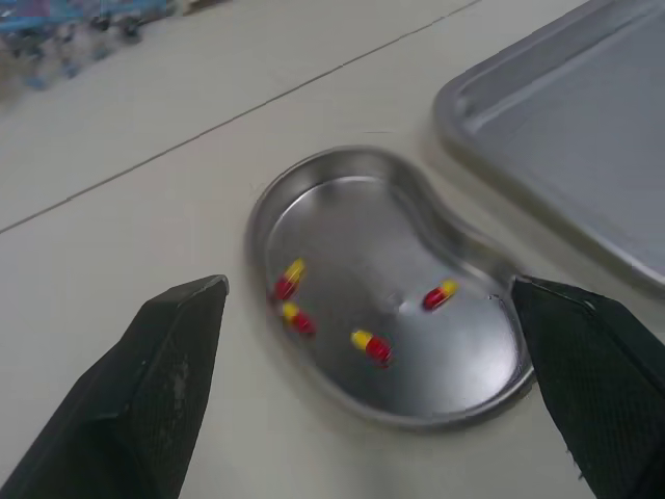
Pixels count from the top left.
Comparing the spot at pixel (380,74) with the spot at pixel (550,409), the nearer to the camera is the spot at pixel (550,409).
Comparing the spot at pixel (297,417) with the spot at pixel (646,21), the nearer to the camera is the spot at pixel (297,417).
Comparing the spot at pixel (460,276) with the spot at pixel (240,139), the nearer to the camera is the spot at pixel (460,276).
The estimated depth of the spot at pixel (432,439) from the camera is 17.1 cm.
